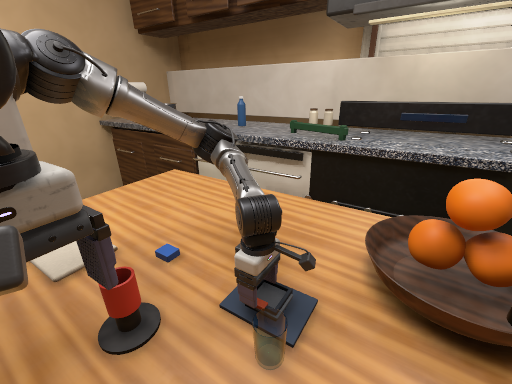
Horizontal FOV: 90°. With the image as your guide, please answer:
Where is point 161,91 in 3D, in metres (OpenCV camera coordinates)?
(-1.273, -1.353, 3.428)

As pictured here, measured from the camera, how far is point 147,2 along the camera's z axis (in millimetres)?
2623

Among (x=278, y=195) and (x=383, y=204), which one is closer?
(x=278, y=195)

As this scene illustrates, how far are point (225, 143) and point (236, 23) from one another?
2.473 m

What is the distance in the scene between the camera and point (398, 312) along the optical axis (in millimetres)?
544

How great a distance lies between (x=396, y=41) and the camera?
216.5 cm

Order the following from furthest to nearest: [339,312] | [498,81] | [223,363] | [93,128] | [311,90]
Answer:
[93,128], [311,90], [498,81], [339,312], [223,363]

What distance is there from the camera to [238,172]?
54.1 cm

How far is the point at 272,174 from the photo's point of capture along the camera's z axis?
1742 mm

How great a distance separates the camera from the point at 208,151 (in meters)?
0.683

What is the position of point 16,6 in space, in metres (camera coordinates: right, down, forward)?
(-2.010, -1.557, 2.136)

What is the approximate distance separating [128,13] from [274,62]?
1.750 m

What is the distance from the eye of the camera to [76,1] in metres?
2.468

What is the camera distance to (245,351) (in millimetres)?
470

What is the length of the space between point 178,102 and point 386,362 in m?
3.649

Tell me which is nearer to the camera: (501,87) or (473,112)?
(473,112)

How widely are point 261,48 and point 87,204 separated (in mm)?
2579

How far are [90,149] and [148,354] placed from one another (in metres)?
2.979

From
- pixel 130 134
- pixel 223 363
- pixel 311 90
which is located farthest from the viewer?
pixel 130 134

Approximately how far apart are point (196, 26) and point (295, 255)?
293.5 centimetres

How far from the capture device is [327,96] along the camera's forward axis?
240.6cm

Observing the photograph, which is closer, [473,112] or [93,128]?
[473,112]

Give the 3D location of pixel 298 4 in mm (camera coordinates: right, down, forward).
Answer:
(333, -1471, 1997)
